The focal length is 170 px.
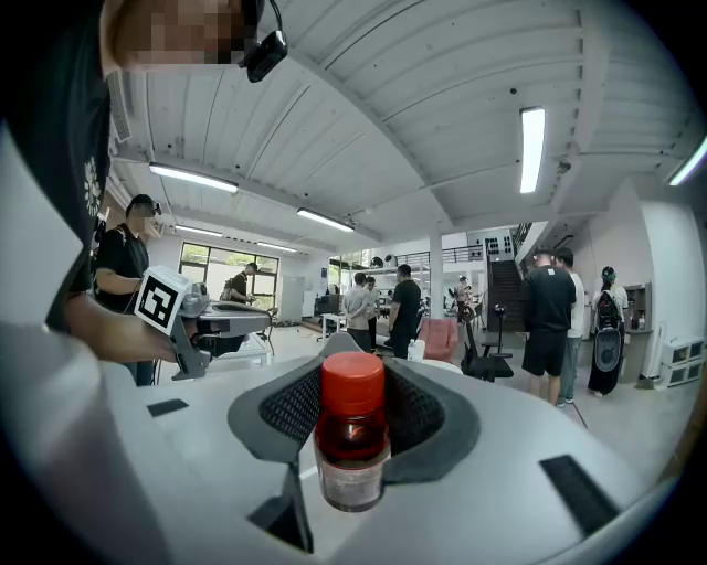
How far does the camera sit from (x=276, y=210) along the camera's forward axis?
3.254 meters

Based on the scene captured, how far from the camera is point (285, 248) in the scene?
16.883ft

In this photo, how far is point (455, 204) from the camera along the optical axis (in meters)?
2.635

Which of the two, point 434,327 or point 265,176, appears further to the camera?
point 434,327

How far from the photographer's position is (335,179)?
7.555ft

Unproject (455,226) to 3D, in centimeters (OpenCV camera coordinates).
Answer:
(214.1, -108.3, 315.9)

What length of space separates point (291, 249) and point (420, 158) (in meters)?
4.640

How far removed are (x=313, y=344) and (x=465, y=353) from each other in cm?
339.0

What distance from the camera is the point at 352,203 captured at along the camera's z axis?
118.57 inches

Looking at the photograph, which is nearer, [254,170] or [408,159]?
[408,159]

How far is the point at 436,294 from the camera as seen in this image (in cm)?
329.9

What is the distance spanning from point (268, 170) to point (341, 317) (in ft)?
9.802

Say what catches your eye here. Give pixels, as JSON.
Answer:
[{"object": "small bottle", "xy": [351, 441]}]

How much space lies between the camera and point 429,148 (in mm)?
1551

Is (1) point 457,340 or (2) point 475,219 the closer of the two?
(1) point 457,340

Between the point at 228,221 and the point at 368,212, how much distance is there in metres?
3.561

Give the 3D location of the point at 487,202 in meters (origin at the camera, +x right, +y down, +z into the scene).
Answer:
(2.340, -1.327, 2.343)

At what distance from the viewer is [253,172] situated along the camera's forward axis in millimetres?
2045
